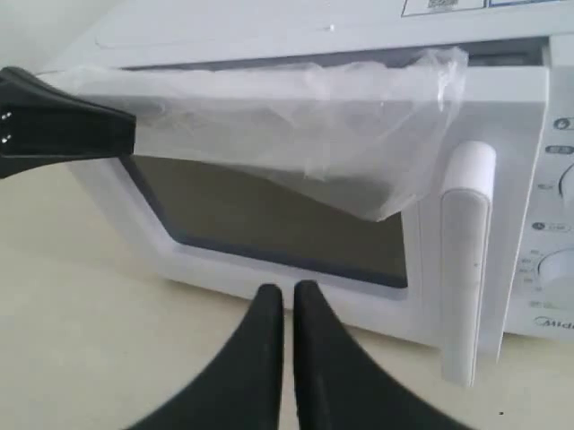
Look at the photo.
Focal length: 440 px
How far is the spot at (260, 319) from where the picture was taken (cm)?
9.5cm
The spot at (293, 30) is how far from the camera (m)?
0.302m
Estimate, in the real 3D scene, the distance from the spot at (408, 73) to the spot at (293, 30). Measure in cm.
10.7cm
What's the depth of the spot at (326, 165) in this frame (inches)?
10.2in
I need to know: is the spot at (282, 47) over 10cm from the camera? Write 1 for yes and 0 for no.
1
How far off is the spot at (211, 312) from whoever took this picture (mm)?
483mm
